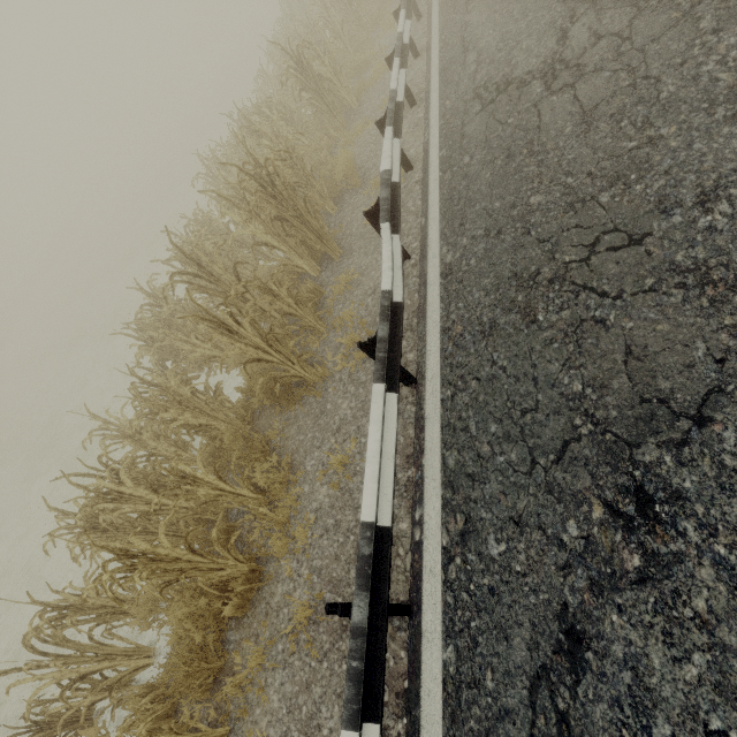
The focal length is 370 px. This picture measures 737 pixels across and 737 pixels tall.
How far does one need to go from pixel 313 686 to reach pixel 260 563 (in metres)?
1.32

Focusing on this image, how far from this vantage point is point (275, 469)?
429 cm

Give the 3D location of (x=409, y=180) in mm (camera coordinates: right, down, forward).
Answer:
(647, -2982, 5836)

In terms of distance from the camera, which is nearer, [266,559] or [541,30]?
[266,559]

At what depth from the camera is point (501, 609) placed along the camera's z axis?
2.41 meters

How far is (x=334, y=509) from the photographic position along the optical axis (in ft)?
12.5

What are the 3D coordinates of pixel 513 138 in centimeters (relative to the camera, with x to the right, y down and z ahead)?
(176, -279, 448)

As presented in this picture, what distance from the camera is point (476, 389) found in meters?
3.26

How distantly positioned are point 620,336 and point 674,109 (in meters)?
2.30

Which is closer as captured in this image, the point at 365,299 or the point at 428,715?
the point at 428,715

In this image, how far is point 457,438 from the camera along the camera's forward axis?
125 inches

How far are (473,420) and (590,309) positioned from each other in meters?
1.28

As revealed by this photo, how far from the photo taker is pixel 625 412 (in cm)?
246

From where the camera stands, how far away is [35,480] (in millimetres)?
12805

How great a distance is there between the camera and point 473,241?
4.12 meters

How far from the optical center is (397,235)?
4035mm

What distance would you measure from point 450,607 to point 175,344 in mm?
6519

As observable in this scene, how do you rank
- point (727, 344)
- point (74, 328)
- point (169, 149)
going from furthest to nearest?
point (169, 149)
point (74, 328)
point (727, 344)

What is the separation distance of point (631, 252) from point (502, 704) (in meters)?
3.27

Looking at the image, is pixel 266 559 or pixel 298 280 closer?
pixel 266 559

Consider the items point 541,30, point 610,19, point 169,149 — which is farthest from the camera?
point 169,149

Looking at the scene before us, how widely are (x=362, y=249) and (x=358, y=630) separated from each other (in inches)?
196

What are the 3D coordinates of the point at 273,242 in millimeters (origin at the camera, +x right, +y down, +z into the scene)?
(-1451, -1926, 5629)
